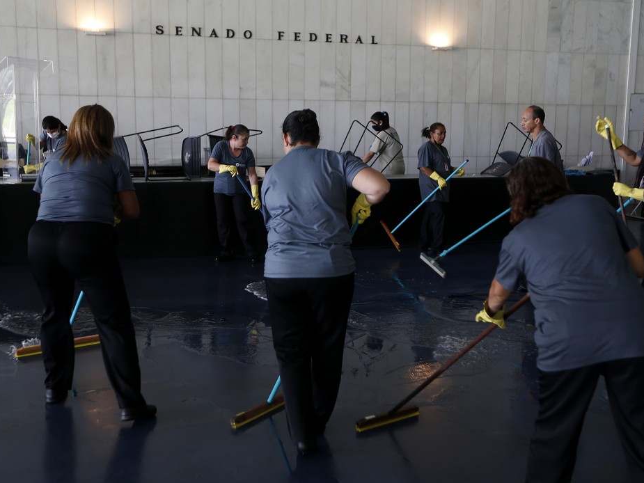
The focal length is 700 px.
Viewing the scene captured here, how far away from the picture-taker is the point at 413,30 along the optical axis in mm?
11741

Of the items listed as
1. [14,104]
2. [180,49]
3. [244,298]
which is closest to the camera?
[244,298]

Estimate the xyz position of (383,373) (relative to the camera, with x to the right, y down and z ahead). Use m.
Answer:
(0.39, 0.83, 4.42)

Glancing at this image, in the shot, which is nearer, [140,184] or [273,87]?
[140,184]

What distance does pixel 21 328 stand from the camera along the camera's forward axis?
529 cm

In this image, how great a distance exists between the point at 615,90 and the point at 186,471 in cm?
1210

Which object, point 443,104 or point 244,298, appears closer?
point 244,298

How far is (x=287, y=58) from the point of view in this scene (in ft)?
36.6

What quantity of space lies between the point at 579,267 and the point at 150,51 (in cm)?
930

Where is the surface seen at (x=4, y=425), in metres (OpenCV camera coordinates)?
(-1.63, 0.95, 3.59)

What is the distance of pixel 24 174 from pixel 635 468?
23.7ft

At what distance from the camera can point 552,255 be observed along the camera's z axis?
246 centimetres

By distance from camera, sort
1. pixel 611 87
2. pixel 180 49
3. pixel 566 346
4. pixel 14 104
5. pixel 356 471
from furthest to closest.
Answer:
pixel 611 87
pixel 180 49
pixel 14 104
pixel 356 471
pixel 566 346

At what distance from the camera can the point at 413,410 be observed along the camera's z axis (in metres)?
3.76

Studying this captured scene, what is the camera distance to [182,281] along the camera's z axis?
22.8 ft

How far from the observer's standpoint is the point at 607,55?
12740 millimetres

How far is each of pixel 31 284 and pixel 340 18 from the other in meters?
6.84

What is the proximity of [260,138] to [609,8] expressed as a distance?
682 centimetres

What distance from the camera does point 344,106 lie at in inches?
453

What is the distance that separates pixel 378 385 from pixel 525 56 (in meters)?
9.68

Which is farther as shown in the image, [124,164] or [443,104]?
[443,104]

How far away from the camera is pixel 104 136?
11.7 feet

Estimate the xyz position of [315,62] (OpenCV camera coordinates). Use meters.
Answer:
(-0.10, -2.90, 11.30)
